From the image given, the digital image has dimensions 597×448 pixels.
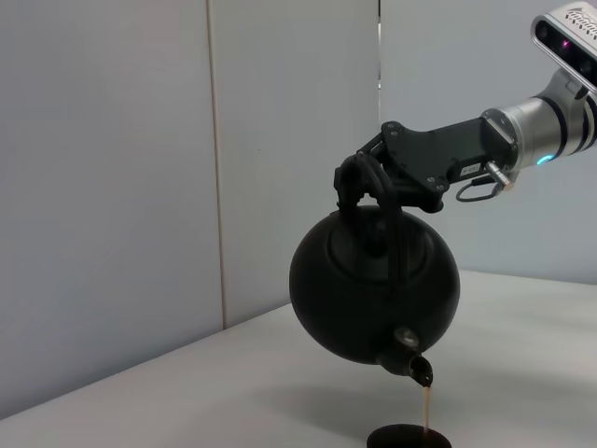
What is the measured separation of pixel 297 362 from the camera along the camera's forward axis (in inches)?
22.22

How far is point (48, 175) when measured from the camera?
489mm

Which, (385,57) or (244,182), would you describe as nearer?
(244,182)

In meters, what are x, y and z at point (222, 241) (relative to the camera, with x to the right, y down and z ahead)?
(-0.082, 0.018, 0.665)

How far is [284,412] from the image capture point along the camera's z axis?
46.1 centimetres

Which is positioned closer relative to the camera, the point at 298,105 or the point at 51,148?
the point at 51,148

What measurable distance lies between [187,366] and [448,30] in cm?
62.8

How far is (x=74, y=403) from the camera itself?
1.624 ft

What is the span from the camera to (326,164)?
0.83 m

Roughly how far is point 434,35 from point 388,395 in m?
0.60

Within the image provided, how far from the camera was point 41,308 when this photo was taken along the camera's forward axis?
495mm

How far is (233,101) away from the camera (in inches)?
26.07

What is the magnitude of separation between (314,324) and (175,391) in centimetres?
18.7

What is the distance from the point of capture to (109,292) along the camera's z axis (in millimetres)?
548

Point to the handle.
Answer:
[360, 181]

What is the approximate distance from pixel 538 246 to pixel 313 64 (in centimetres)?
42.2

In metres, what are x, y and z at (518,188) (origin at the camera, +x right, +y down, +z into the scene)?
(0.333, -0.056, 0.845)

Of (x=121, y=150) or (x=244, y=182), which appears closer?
(x=121, y=150)
